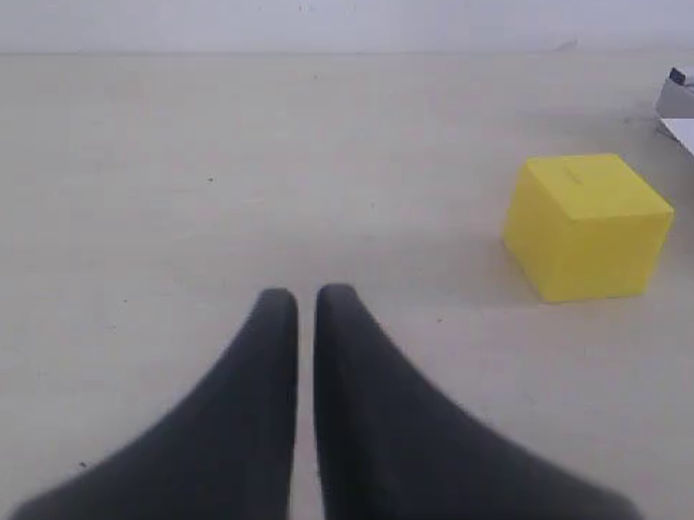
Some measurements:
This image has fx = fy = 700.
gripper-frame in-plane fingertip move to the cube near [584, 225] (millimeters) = 141 to the right, 79 down
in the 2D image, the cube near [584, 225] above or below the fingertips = above
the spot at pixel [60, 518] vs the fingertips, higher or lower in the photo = lower
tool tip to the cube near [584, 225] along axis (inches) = 9.1
